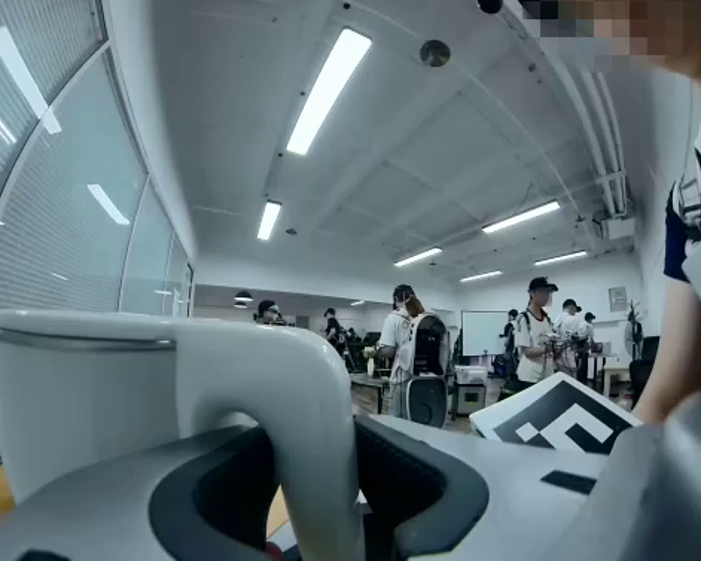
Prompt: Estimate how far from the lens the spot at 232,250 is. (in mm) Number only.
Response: 4237

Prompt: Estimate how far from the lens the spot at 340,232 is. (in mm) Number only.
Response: 5100

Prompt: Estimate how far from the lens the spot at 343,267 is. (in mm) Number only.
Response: 5249

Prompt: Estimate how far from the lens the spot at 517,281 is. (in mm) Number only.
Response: 5424

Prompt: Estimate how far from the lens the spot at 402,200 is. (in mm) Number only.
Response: 4065

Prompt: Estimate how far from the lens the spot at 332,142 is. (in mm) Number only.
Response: 2845

